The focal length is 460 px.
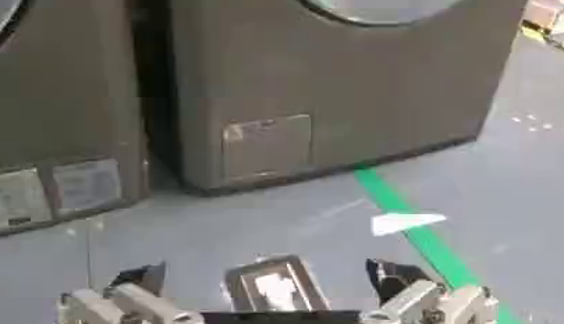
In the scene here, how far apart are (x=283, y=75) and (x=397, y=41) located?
223mm

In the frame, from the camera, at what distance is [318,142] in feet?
2.907

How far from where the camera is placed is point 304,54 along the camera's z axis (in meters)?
0.767

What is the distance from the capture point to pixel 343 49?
2.601 ft

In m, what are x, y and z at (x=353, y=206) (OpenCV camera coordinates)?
(0.131, 0.083, 0.877)

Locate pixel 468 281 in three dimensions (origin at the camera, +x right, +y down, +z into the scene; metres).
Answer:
(0.287, 0.185, 0.734)

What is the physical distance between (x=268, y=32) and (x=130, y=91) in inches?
9.39

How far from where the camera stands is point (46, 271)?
27.33 inches

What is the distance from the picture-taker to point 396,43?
2.743ft

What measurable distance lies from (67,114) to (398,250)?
0.579m

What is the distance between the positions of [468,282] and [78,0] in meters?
0.711

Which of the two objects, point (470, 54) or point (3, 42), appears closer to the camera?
point (3, 42)

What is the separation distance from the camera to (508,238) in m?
0.828

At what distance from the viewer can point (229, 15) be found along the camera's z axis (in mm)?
677

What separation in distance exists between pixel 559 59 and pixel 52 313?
5.597 ft

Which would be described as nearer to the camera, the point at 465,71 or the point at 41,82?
the point at 41,82

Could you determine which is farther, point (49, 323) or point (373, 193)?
point (373, 193)

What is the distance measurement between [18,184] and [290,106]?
0.467 m

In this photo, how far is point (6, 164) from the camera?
68.4 centimetres

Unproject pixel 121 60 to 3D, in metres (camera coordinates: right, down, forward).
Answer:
(-0.247, -0.156, 0.691)

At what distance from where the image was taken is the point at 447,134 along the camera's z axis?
3.377ft
